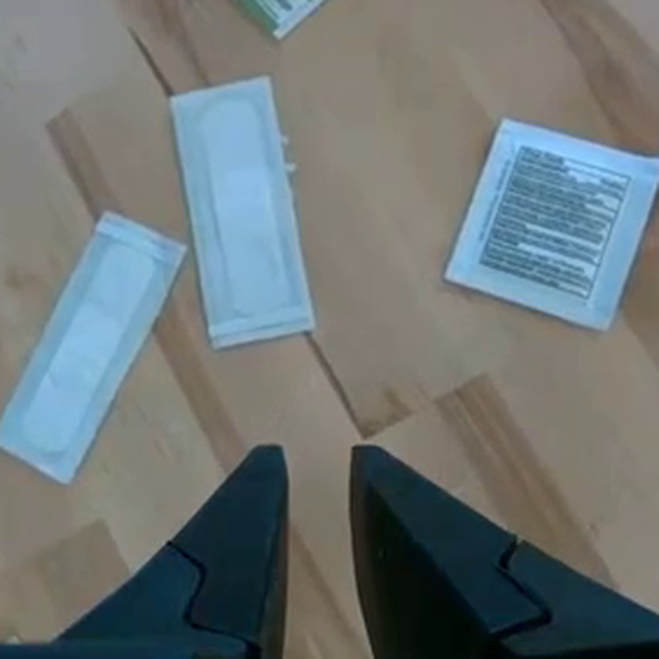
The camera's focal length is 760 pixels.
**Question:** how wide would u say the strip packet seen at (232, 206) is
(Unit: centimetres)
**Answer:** 3.6

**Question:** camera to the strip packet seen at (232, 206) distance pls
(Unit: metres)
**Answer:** 0.256

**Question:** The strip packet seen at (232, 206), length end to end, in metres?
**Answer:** 0.091

